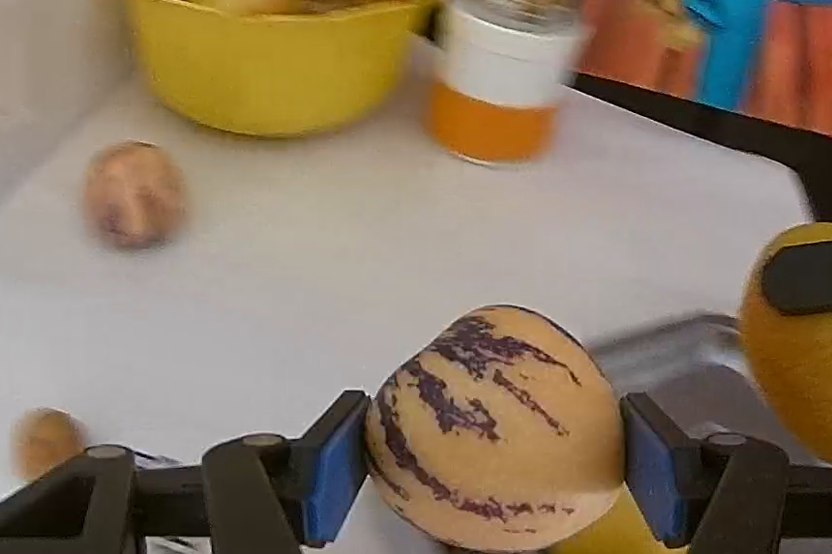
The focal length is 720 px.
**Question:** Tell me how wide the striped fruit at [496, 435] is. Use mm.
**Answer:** I'd say 46 mm.

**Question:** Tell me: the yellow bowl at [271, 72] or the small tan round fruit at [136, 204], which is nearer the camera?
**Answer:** The small tan round fruit, I think.

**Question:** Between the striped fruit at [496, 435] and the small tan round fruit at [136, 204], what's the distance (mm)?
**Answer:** It comes to 241 mm.

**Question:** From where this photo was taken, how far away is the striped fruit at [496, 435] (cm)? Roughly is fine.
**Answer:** 12 cm or so.

